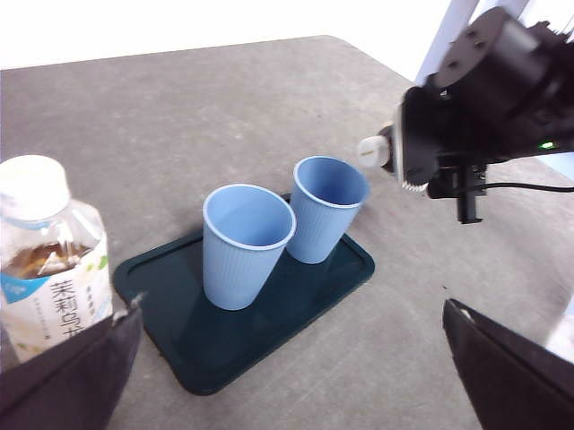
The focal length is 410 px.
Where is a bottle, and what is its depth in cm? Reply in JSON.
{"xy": [55, 272], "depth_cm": 21.1}
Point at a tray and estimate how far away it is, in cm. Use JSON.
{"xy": [210, 344], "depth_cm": 38.3}
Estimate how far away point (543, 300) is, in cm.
55.0
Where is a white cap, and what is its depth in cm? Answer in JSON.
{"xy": [34, 192], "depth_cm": 19.2}
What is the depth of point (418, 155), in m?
0.32
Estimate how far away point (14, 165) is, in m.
0.20
